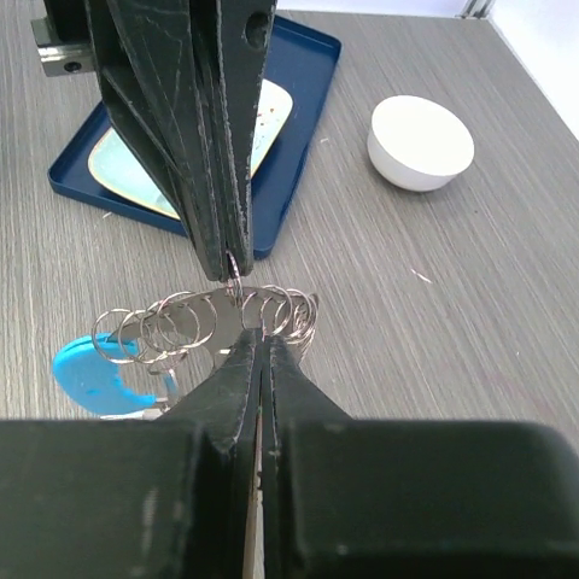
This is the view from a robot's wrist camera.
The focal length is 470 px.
<question>Tell me how far into the scene the blue tray sits, measured from the camera. A rough figure will do.</question>
<answer>Approximately 57 centimeters.</answer>
<question>What is the distance between the camera and the white bowl? A rough figure will do.</question>
<answer>About 51 centimeters.</answer>
<question>Is the white bowl more than 6 centimeters wide, edge to edge? Write 1 for yes and 0 for no.</question>
<answer>1</answer>
